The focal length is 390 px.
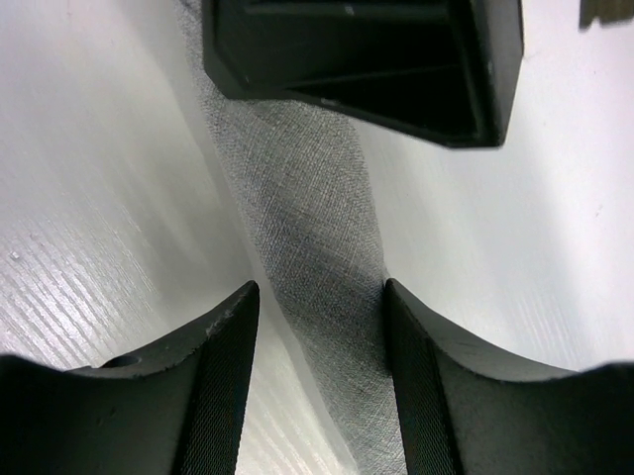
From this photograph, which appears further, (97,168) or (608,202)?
(608,202)

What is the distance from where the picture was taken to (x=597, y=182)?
222 millimetres

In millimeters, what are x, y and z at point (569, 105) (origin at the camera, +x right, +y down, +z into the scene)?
(132, -72, 206)

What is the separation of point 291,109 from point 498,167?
0.121 m

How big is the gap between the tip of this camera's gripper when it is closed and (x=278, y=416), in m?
0.060

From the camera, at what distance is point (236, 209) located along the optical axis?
146 millimetres

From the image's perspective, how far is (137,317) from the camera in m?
0.137

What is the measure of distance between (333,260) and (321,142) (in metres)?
0.040

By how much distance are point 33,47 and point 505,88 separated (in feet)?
0.435

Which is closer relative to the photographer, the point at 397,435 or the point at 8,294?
the point at 8,294

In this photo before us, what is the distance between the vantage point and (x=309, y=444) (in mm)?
171

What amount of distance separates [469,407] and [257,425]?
121 millimetres

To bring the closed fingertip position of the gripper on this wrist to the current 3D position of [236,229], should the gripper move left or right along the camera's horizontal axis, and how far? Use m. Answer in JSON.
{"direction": "left", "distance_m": 0.031}

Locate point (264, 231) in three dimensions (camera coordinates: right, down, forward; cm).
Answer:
(-2.0, -0.3, 13.3)

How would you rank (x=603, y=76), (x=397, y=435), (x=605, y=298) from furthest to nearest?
(x=605, y=298) → (x=603, y=76) → (x=397, y=435)

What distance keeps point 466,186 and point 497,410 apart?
0.491ft

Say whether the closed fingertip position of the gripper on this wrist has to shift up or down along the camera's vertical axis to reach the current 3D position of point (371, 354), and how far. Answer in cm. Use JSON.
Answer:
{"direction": "down", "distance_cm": 2.4}

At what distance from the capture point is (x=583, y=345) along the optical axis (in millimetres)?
235

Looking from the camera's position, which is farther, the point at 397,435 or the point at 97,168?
the point at 397,435

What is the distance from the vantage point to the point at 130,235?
0.133m

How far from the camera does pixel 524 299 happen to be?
0.211 metres

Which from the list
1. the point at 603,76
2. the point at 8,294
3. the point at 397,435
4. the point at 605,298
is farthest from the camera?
the point at 605,298

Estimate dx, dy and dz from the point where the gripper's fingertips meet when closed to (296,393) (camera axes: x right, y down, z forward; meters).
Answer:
(-0.009, 0.047, 0.016)

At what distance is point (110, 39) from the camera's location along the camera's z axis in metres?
0.123

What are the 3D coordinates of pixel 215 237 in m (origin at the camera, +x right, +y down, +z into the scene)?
(-0.040, -0.001, 0.144)

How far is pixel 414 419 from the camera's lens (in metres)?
0.099
